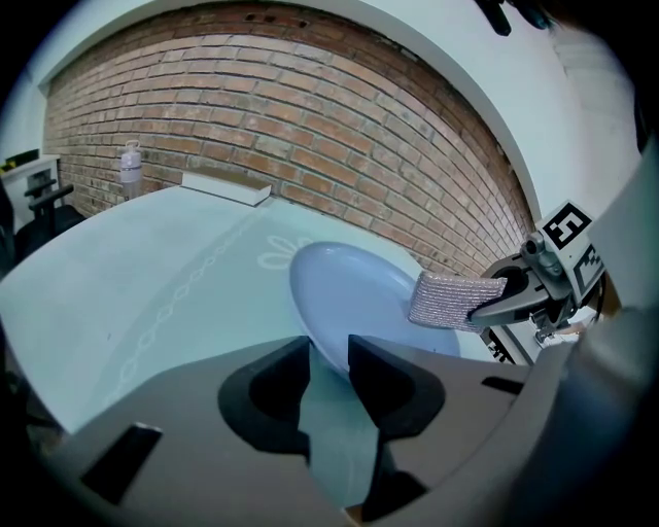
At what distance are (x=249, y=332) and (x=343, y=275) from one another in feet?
0.53

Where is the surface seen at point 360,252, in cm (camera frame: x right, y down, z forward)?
(6.0, -1.7, 29.9)

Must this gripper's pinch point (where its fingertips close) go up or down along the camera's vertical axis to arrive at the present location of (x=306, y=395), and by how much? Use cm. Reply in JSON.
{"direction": "down", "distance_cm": 4.7}

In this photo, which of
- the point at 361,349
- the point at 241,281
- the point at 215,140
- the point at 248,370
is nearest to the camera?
the point at 248,370

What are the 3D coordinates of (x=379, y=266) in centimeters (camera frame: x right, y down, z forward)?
(9.8, 1.0, 30.2)

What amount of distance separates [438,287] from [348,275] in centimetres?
13.6

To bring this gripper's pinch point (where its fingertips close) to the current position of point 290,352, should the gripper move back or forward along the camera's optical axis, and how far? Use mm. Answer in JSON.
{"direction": "back", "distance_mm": 26}

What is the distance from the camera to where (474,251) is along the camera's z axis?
2.574 ft

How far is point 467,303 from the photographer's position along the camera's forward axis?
0.490 feet

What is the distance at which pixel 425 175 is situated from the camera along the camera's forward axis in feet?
1.72

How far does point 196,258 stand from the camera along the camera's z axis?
0.15 metres

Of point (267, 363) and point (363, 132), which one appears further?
point (363, 132)

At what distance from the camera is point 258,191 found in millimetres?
352

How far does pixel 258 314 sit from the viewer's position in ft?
0.46

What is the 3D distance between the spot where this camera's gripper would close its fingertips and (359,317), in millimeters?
82

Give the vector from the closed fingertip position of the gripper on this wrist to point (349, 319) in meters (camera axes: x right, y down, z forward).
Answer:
(0.015, 0.015, 0.065)

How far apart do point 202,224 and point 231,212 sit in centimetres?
8.7

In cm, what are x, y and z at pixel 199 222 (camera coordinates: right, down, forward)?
(-22.0, -6.5, 21.2)

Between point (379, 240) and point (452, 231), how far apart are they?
1.543 feet

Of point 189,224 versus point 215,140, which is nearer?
point 189,224

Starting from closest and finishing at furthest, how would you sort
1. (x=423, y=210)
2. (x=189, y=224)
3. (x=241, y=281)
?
(x=241, y=281) < (x=189, y=224) < (x=423, y=210)

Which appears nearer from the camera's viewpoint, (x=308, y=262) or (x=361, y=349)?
(x=361, y=349)

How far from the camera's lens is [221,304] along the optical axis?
0.421 ft

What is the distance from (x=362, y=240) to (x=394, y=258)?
0.377ft

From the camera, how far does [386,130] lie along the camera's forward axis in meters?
0.43

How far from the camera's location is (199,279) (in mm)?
136

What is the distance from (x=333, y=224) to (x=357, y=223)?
0.486 ft
